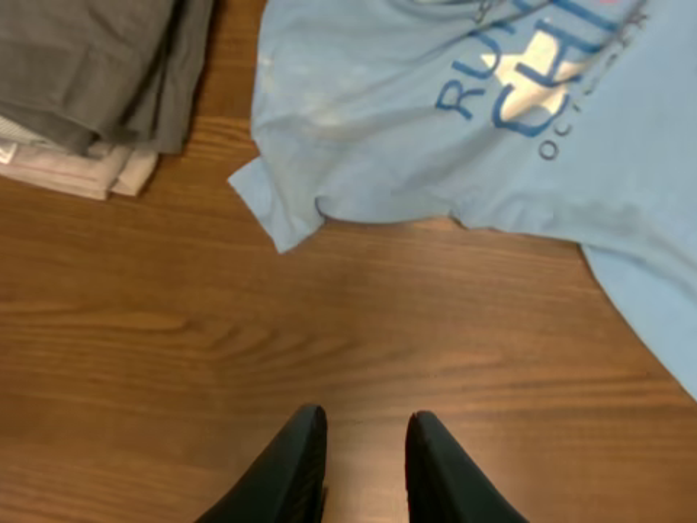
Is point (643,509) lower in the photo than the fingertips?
Yes.
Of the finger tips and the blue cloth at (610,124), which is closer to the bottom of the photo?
The finger tips are nearer the bottom of the photo than the blue cloth at (610,124).
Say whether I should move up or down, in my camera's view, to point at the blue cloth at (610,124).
To be aimed dead at the blue cloth, I should move in my camera view up.
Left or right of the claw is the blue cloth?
To line up with the blue cloth, the gripper must shift right.
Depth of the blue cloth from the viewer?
The photo places the blue cloth at a depth of 0.347 m.
